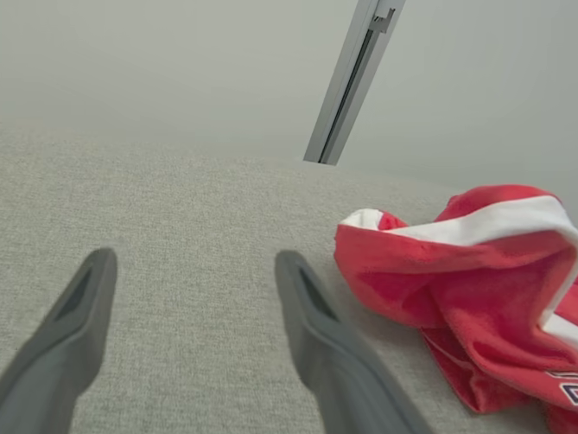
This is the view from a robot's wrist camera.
the point at (119,383) z-depth: 0.17 meters
line length the point at (348,90) to the point at (303,344): 0.72 meters
estimated depth of the point at (464,304): 0.21 meters
line length the point at (464,304) to the point at (201,46): 0.57 meters
the point at (348,90) camera range: 0.75 meters
camera-to-point at (477,271) distance: 0.21 meters
